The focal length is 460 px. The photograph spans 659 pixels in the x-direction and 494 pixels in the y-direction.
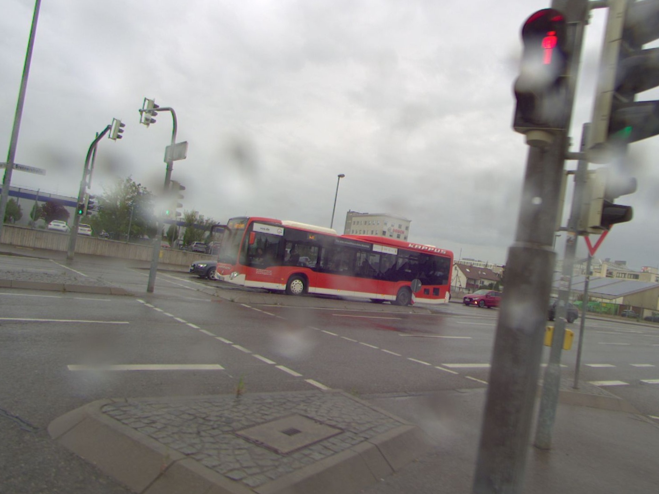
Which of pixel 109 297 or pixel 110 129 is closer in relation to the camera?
pixel 109 297

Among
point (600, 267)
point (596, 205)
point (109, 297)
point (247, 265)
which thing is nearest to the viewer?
point (596, 205)

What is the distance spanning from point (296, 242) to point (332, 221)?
537 inches

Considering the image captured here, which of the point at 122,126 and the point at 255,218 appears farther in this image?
the point at 122,126

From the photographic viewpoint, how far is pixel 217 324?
9844 mm

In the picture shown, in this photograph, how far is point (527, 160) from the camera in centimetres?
253

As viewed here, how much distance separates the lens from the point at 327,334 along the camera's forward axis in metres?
10.5

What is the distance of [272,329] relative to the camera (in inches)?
403

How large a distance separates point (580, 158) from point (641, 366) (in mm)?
14452

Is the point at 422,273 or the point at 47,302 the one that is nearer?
the point at 47,302

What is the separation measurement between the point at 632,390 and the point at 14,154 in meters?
15.4

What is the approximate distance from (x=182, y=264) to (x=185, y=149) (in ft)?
56.6

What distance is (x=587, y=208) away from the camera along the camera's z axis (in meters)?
4.58

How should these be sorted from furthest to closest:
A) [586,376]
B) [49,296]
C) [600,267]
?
[49,296]
[586,376]
[600,267]

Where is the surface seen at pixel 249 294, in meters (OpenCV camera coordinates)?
(-2.73, 1.60, 16.45)

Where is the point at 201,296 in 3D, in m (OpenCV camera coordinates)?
(-4.00, 1.53, 15.17)

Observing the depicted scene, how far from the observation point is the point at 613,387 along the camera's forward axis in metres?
8.93

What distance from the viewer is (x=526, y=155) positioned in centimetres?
244

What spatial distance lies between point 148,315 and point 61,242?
20.1 m

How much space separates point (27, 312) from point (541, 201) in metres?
8.79

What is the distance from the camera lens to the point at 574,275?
4462 mm

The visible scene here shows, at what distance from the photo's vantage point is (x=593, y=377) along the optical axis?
9.86m

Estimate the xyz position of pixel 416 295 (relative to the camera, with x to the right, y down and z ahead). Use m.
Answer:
(3.98, 2.14, 20.75)
